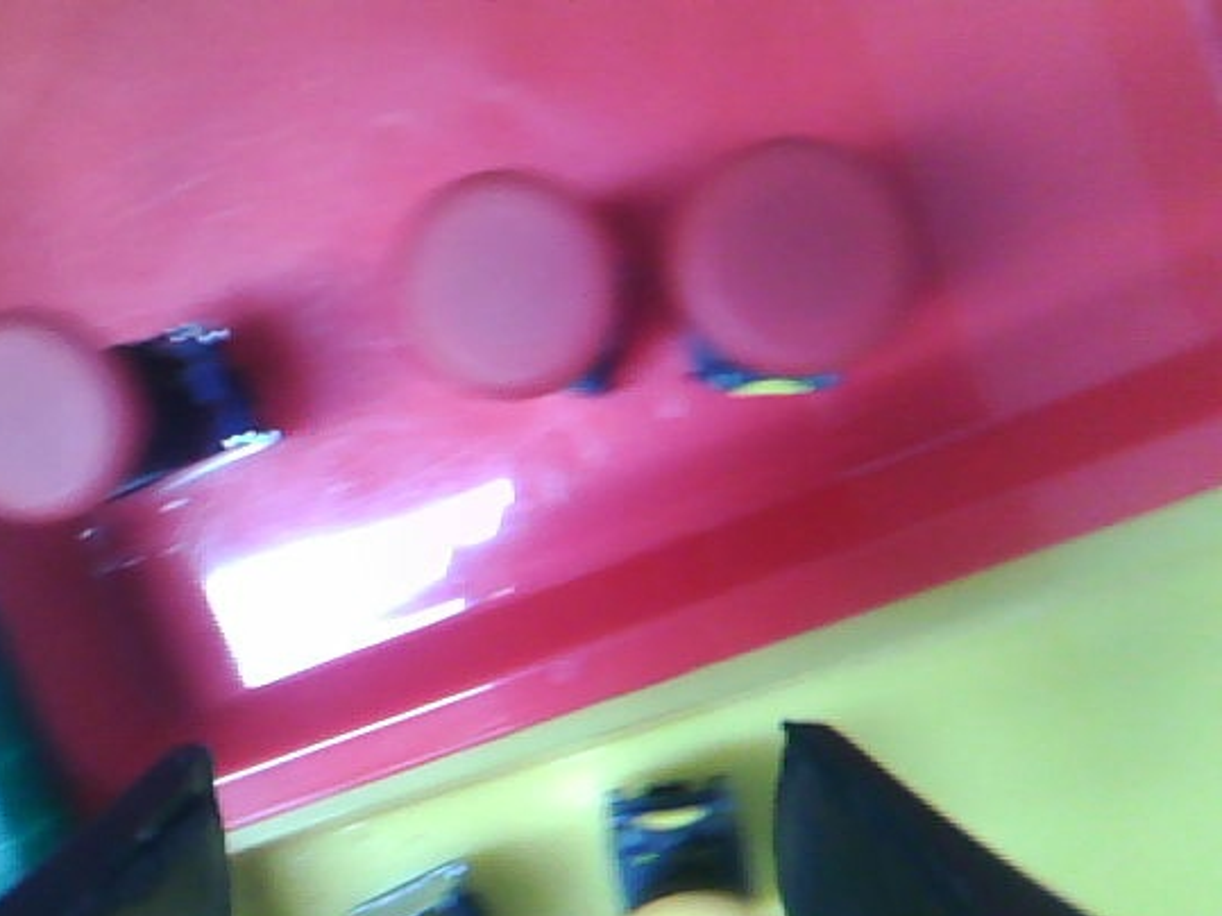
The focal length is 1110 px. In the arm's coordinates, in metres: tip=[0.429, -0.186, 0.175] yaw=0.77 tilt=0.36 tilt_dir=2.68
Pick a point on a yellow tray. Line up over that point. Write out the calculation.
Yellow tray: pixel (1041, 660)
Spot straight below the gripper: (584, 650)
Offset right in the image: about 0.103 m
Offset up in the image: about -0.006 m
Image right, in the arm's axes = (cos(yaw), sin(yaw)) = (cos(0.77), sin(0.77)) = (0.718, 0.696)
Image up, in the arm's axes = (-sin(yaw), cos(yaw)) = (-0.696, 0.718)
Move = offset right * image right + offset up * image up = 0.103 * (0.718, 0.696) + (-0.006) * (-0.696, 0.718) = (0.078, 0.067) m
Goal = tip + move = (0.429, -0.186) + (0.078, 0.067) = (0.507, -0.119) m
Length of the move = sqrt(0.078^2 + 0.067^2) = 0.103 m
Lined up to begin with (within 0.02 m)? 0.103 >= 0.02, so no
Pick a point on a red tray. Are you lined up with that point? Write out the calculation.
Red tray: pixel (223, 137)
Spot straight below the gripper: (584, 650)
Offset right in the image: about -0.084 m
Offset up in the image: about 0.120 m
Image right, in the arm's axes = (cos(yaw), sin(yaw)) = (cos(0.77), sin(0.77)) = (0.718, 0.696)
Image up, in the arm's axes = (-sin(yaw), cos(yaw)) = (-0.696, 0.718)
Move = offset right * image right + offset up * image up = -0.084 * (0.718, 0.696) + 0.120 * (-0.696, 0.718) = (-0.144, 0.028) m
Goal = tip + move = (0.429, -0.186) + (-0.144, 0.028) = (0.285, -0.158) m
Length of the move = sqrt((-0.144)^2 + 0.028^2) = 0.147 m
Lined up (within 0.02 m)? 0.147 >= 0.02, so no
